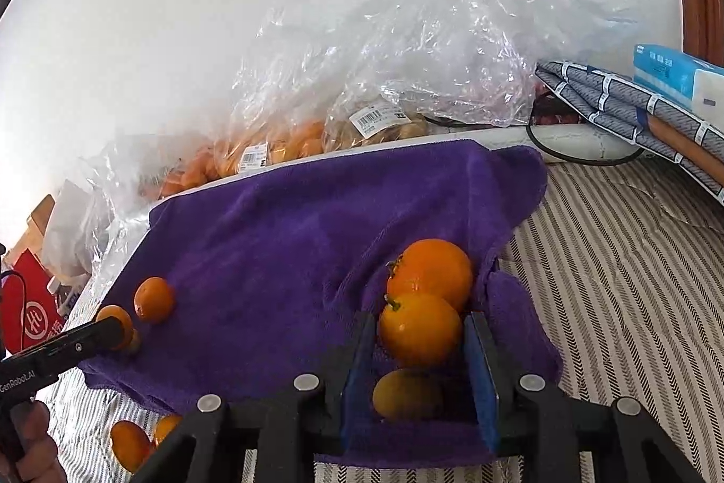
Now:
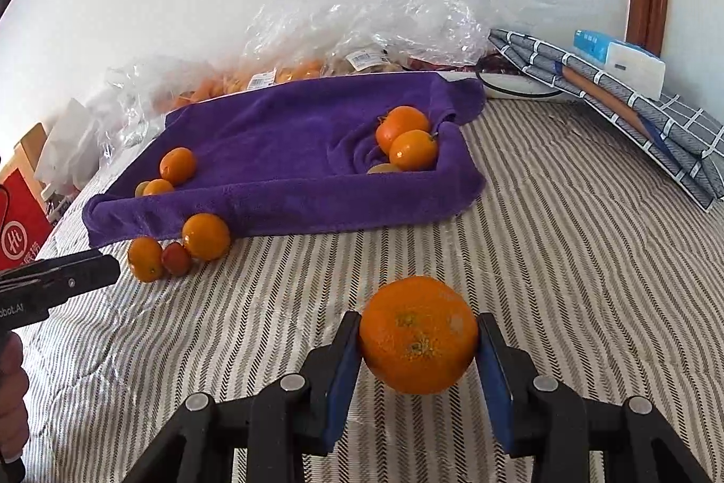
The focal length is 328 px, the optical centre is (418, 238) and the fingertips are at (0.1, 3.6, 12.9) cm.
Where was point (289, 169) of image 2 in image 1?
[277, 321]
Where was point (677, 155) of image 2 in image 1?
out of view
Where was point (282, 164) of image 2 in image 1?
[270, 309]
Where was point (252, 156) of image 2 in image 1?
[235, 290]
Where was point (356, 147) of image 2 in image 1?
[365, 290]
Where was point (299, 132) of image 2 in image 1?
[291, 249]
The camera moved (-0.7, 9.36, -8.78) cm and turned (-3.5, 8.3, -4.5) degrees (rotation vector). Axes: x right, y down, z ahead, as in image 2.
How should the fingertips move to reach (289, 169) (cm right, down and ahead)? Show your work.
Same point in image 1: (277, 321)
Lens distortion: too large to triangulate
Estimated depth ≈ 25.5 cm
Right of the camera ≈ -10.8 cm
Down from the camera ≈ -5.7 cm
From the fingertips = (right, down, depth) - fingertips = (-10.8, -5.7, 25.5) - (0.1, 3.6, 12.9) = (-10.9, -9.3, 12.6) cm
Between the fingers? no
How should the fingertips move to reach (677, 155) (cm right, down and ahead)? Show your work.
Same point in image 1: out of view, so can't triangulate
Estimated depth ≈ 21.4 cm
Right of the camera ≈ 22.9 cm
Down from the camera ≈ -7.3 cm
From the fingertips = (right, down, depth) - fingertips = (22.9, -7.3, 21.4) - (0.1, 3.6, 12.9) = (22.8, -10.9, 8.5) cm
Between the fingers? no
